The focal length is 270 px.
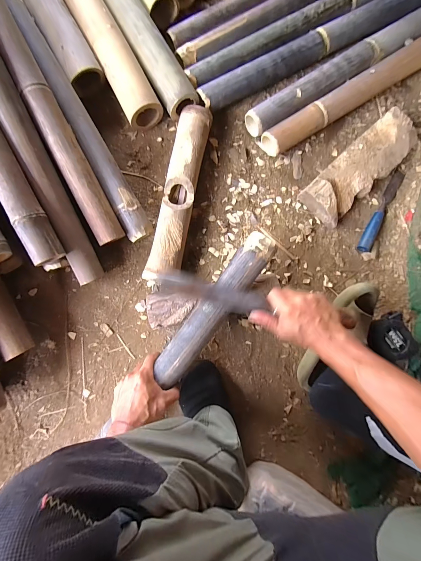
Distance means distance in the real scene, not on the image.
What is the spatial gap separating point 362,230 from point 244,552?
23.46 inches

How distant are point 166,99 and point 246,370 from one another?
2.026 feet

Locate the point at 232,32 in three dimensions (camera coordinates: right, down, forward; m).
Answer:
(0.050, -0.572, 0.559)

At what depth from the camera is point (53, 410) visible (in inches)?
22.46

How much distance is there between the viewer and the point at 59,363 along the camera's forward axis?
1.888 feet

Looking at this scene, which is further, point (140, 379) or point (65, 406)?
point (65, 406)

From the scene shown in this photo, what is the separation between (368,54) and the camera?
573 millimetres

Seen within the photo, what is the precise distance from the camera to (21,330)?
1.628 feet

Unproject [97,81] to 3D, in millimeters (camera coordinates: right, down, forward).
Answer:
(-276, -487, 588)

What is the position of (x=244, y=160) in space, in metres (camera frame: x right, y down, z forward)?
(0.081, -0.292, 0.622)

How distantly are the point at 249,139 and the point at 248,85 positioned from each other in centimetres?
11.6

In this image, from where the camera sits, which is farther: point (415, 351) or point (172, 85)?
point (415, 351)

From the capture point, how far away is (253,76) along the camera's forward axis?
0.566 metres

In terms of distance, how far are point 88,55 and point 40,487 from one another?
2.418ft

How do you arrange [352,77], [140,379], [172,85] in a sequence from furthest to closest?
[352,77], [172,85], [140,379]

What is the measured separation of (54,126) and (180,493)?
615mm

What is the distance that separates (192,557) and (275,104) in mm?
722

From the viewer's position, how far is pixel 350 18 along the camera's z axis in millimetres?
574

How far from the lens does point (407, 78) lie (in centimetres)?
63.3

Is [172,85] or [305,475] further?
[305,475]

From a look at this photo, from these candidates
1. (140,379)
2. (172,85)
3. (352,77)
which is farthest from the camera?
(352,77)

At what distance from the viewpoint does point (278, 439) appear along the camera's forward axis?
0.609 meters

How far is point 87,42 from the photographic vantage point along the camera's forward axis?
535 mm
